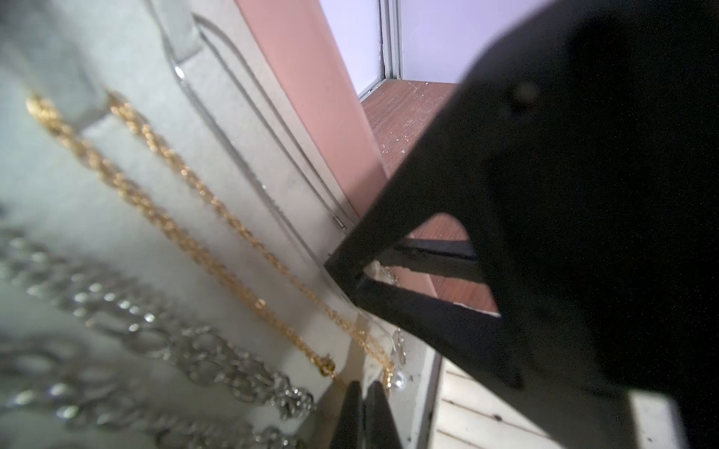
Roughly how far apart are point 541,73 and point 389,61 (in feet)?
2.072

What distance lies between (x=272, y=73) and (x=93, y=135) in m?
0.047

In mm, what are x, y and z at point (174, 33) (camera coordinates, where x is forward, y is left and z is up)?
(58, 43, 45)

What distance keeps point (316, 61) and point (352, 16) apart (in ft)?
1.607

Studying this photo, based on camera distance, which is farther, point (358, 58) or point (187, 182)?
point (358, 58)

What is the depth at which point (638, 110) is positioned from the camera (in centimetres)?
3.3

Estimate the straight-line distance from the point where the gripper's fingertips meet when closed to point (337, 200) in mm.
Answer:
66

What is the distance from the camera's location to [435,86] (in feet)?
1.627

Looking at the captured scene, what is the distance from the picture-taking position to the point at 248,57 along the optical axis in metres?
0.071

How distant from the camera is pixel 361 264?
86 mm

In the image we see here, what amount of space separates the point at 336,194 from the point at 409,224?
42 mm

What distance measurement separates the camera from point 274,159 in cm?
7.9

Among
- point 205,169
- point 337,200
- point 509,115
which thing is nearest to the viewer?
point 509,115

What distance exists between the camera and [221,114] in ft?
0.221

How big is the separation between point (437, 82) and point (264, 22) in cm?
53.1

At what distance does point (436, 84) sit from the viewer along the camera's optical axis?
1.654 ft

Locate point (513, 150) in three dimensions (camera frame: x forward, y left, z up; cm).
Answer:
(4.3, -2.6, 1.4)

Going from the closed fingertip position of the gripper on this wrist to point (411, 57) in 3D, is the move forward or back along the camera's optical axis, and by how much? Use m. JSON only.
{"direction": "forward", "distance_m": 0.445}

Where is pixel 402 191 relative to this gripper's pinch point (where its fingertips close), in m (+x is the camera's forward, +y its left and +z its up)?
(-0.033, -0.010, 0.062)

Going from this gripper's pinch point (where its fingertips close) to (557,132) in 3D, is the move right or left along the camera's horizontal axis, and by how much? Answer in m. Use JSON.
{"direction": "right", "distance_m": 0.030}

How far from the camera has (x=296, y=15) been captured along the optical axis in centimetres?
7.3

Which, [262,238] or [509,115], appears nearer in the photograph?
[509,115]

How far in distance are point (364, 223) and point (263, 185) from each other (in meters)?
0.032

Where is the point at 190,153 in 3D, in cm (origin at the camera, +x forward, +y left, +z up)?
(6.3, 4.2, 2.0)

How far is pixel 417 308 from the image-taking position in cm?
8.0

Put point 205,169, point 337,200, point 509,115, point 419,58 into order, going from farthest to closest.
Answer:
point 419,58
point 337,200
point 205,169
point 509,115
